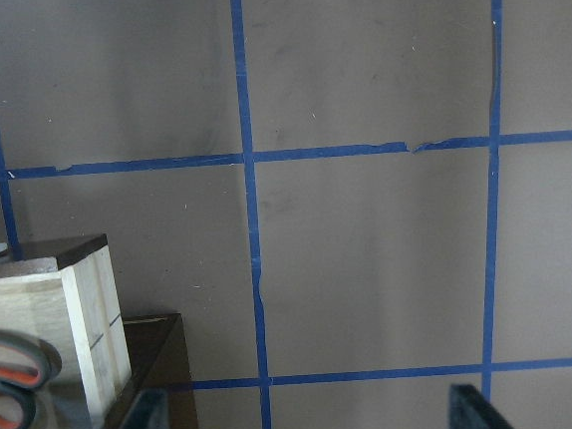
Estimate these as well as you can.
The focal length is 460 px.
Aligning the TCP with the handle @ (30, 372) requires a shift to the left.
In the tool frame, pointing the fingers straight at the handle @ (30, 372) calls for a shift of 0.182 metres left and 0.060 metres down.
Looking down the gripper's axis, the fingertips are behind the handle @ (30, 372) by 0.158 metres.
